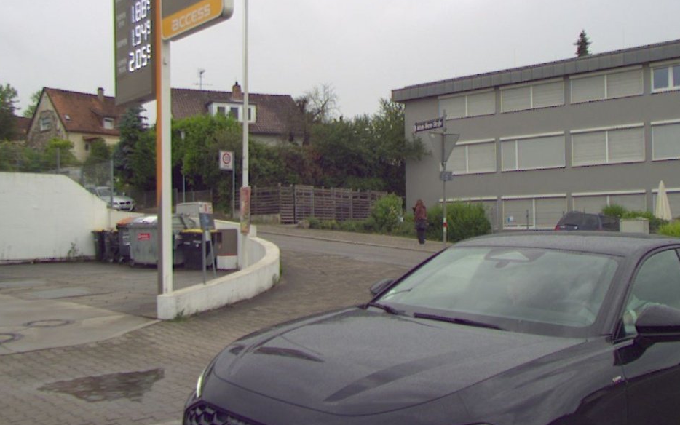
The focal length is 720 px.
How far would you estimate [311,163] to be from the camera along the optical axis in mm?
41949

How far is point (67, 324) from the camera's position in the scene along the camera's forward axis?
9.54 m

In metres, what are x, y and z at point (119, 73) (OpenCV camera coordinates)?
(-3.49, -2.13, 11.30)

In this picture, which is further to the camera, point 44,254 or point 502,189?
point 502,189

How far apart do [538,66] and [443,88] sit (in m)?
5.77

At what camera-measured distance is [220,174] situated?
121 feet

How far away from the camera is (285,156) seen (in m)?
40.7

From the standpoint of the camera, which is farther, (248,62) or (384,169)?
(384,169)

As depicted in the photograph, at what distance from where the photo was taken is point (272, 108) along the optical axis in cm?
5412

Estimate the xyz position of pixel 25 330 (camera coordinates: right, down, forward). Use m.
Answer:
(-4.01, 1.45, 9.02)

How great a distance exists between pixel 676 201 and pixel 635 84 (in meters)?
5.93

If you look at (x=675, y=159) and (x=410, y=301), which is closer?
(x=410, y=301)

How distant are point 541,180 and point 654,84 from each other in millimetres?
7183

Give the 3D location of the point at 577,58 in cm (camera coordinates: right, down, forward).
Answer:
(1250, -781, 3891)

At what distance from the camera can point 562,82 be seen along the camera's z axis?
39218mm

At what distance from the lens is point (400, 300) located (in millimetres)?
4702

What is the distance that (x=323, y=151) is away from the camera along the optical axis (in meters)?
43.0

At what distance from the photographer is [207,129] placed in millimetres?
37403

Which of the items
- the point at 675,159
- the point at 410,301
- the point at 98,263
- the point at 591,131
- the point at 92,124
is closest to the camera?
the point at 410,301

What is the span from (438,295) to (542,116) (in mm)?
36671

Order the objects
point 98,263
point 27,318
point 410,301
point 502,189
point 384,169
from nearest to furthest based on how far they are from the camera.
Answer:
point 410,301 → point 27,318 → point 98,263 → point 502,189 → point 384,169

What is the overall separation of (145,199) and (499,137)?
21.1m

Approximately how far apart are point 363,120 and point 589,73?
12920 mm
